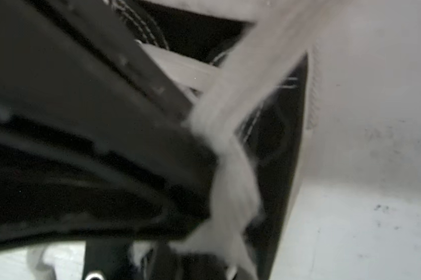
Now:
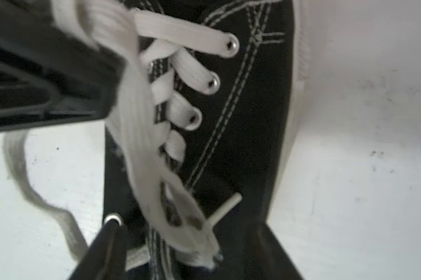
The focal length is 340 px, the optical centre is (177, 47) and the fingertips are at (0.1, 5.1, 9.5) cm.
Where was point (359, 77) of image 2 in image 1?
[366, 126]
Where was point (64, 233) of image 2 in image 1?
out of view
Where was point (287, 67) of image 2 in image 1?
[298, 114]
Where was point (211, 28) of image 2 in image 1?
[219, 69]
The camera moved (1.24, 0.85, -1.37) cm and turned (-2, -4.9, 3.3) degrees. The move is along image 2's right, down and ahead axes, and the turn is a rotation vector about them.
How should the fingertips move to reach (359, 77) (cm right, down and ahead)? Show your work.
Match in image 1: (366, 126)
Lens distortion: small
With the camera's turn undone = (366, 126) rotated by (2, 4.9, -3.3) degrees = (409, 105)
Disparity in x = 409 − 359 = 50 px
Pixels from centre = 409 − 177 = 232 px
Depth = (focal length × move right − pixels from centre × move ahead) ÷ disparity = (340 × 1.24 − 232 × (-1.37)) ÷ 50 = (421.6 − (-317.84)) ÷ 50 = 739.44 ÷ 50 = 14.8 cm
Right of the camera = (x − centre x) × depth ÷ focal length = (359 − 177) × 14.8 ÷ 340 = 7.9 cm
Down from the camera = (y − centre y) × depth ÷ focal length = (77 − 47) × 14.8 ÷ 340 = 1.3 cm
Offset = (right, down, depth) − fingertips = (7.9, 1.3, 14.8) − (0.1, 5.1, 9.5) = (7.8, -3.8, 5.3) cm
Is that point where the fingertips would close? no
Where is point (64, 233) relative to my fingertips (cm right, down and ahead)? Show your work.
Match in image 1: out of view, so can't triangulate
Depth by eye ≈ 17.9 cm
Right of the camera ≈ -6.0 cm
Down from the camera ≈ 9.1 cm
Offset = (right, down, depth) − fingertips = (-6.0, 9.1, 17.9) − (0.1, 5.1, 9.5) = (-6.1, 4.0, 8.4) cm
Is that point where the fingertips would close? no
